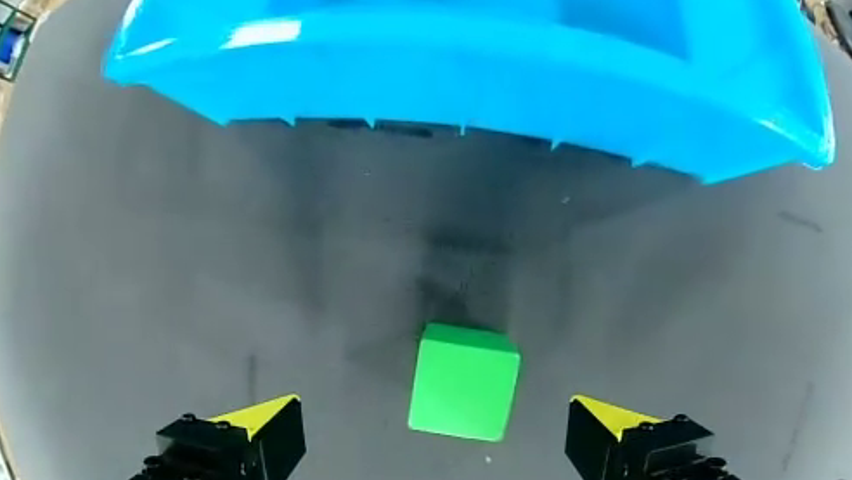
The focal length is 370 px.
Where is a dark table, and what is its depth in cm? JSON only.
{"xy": [139, 269], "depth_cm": 13.9}
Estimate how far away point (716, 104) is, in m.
0.063
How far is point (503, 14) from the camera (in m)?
0.124
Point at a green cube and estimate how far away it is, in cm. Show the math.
Location: (464, 382)
Opposite edges: (413, 374), (514, 391)
Apparent span = √((514 - 413)² + (391 - 374)²) = 102 px
Actual span ≈ 3.0 cm
Distance = focal length × actual span / apparent span = 370 × 3.0 / 102 = 10.9 cm
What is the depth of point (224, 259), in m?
0.135
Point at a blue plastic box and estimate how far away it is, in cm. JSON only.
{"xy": [433, 97], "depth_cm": 10.2}
